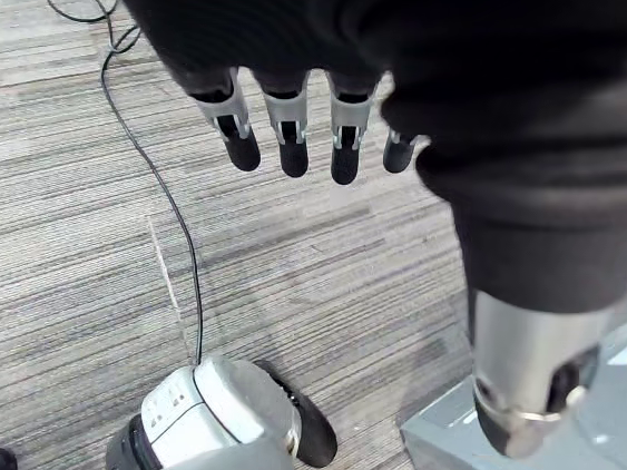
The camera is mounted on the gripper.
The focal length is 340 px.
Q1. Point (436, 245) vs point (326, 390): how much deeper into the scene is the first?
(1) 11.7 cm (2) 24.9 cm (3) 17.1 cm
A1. 1

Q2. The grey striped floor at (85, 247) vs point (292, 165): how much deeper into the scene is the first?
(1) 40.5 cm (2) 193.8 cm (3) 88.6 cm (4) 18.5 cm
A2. 1

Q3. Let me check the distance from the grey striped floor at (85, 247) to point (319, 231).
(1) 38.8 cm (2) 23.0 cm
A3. 1

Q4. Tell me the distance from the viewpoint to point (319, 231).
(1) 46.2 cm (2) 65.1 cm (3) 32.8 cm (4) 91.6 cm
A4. 2

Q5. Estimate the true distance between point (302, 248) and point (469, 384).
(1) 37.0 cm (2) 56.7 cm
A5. 1

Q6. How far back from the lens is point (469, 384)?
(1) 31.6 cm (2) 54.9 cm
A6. 2

